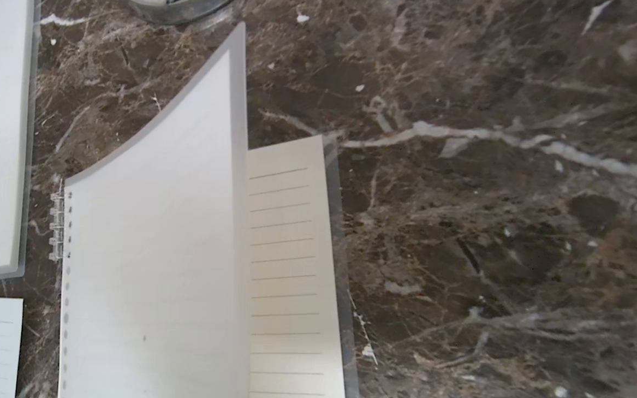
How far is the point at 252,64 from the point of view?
0.226 m

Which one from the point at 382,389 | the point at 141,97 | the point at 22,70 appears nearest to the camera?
the point at 382,389

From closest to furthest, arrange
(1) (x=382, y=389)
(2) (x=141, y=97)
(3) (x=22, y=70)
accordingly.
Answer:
(1) (x=382, y=389) < (2) (x=141, y=97) < (3) (x=22, y=70)

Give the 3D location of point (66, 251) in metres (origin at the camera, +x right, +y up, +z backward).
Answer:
(-0.172, -0.033, -0.220)

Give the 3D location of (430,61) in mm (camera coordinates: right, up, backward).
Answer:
(53, 64, -207)

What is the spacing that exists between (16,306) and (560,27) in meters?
0.343

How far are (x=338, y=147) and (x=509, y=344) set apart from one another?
0.374 ft

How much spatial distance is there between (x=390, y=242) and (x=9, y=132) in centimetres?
29.0

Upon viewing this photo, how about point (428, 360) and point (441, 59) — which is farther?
point (441, 59)

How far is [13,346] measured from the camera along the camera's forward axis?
206 millimetres

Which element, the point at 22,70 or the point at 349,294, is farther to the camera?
the point at 22,70

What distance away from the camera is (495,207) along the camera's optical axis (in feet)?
0.609

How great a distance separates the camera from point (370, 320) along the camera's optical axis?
182 mm

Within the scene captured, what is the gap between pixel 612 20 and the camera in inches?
7.75

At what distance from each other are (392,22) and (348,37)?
2.3cm

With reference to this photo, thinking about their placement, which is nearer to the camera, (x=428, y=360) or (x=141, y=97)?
(x=428, y=360)

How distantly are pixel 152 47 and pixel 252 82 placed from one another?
0.279ft

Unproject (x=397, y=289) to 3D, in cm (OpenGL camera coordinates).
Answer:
(3.5, -4.1, -18.3)

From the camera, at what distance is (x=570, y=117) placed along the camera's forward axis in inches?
7.47

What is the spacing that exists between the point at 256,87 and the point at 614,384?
0.677ft

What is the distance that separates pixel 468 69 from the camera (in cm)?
20.3

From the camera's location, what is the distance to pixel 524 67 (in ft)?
0.650

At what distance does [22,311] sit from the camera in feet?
0.691
